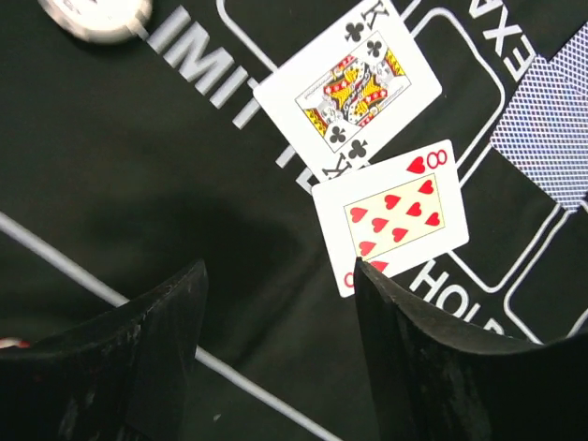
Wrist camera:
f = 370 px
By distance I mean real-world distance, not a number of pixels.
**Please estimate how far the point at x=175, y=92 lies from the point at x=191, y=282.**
0.087 m.

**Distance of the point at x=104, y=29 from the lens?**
0.138 m.

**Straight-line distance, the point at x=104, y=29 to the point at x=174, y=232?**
0.085 m.

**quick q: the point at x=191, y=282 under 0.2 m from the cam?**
Yes.

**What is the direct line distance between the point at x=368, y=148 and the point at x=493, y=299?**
0.129 m.

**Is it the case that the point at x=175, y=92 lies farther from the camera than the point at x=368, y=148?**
No.

